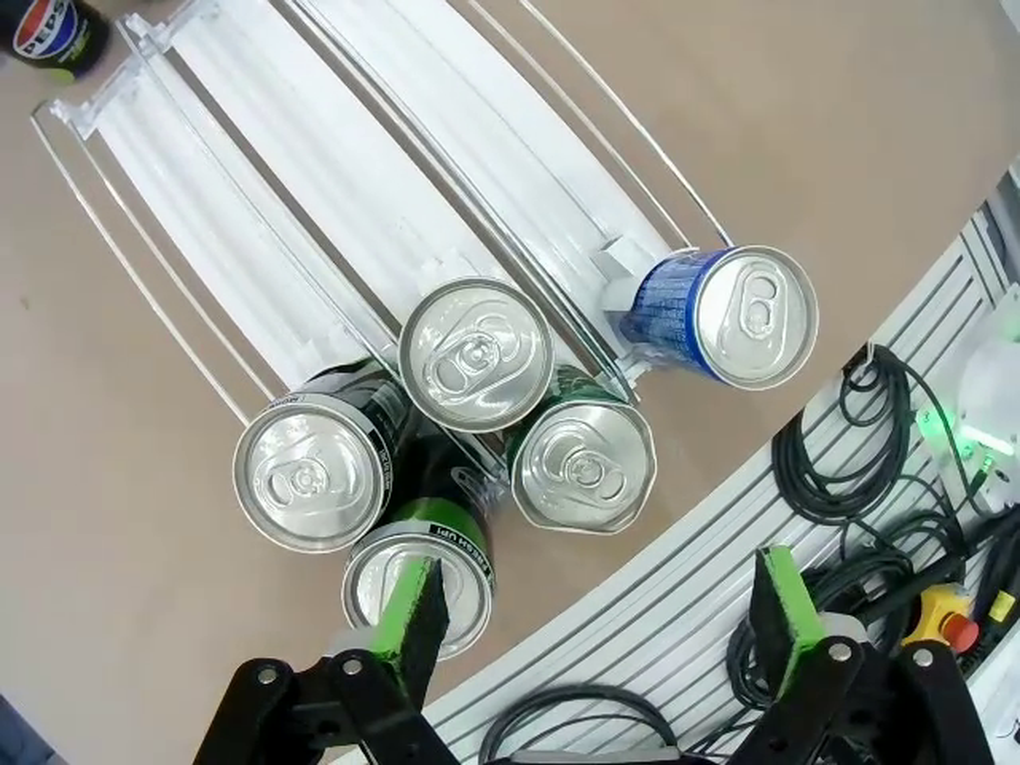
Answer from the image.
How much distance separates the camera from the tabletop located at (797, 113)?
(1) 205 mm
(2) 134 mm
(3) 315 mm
3
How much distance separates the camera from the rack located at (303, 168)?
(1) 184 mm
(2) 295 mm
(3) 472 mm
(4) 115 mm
2
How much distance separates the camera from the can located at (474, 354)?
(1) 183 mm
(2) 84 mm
1
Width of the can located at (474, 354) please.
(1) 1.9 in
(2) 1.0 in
1
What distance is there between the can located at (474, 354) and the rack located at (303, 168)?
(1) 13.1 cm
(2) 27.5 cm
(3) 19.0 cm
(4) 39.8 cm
3
